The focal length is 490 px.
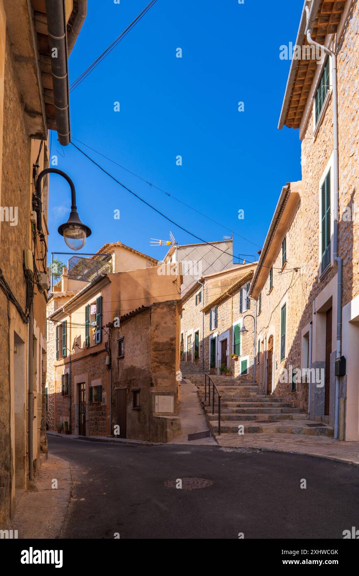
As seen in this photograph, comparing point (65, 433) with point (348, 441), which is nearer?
point (348, 441)

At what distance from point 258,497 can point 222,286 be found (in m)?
25.6

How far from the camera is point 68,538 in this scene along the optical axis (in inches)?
169

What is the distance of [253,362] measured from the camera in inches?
903

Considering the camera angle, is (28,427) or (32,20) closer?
(32,20)

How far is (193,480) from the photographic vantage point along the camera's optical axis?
633 centimetres

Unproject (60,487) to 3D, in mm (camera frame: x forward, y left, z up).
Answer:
(6543, 1593, -2673)

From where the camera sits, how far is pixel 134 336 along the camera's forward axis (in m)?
16.1

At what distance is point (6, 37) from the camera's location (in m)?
4.88

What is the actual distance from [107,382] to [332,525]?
607 inches

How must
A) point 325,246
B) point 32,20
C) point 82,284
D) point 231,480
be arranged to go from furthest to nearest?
point 82,284 → point 325,246 → point 231,480 → point 32,20

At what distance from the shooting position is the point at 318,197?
38.8ft

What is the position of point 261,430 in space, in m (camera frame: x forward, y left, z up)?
(10.80, -1.81, -3.14)

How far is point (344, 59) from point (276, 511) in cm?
861

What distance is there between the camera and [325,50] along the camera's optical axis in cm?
1012

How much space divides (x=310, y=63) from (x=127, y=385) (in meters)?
11.0

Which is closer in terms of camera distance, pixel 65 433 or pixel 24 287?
pixel 24 287

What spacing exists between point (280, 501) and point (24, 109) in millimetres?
5515

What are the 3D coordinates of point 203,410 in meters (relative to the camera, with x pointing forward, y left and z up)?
(14.55, -0.71, -3.65)

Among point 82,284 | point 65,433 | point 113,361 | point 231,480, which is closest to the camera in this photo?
point 231,480

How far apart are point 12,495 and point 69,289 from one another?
2536cm

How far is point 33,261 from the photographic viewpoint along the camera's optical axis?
7.21 metres

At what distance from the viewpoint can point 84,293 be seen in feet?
73.9
